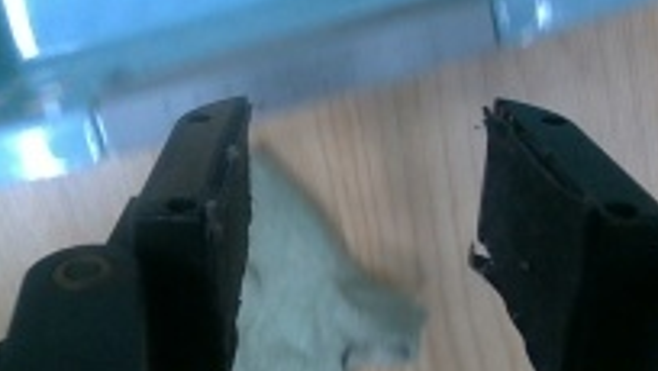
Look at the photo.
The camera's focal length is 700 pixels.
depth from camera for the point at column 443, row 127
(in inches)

8.9in

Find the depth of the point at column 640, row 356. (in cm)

8.0cm

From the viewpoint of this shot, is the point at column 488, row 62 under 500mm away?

yep

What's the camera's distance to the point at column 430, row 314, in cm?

24.6cm

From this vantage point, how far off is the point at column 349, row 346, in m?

0.221m

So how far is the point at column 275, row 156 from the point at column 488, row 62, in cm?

7.4cm

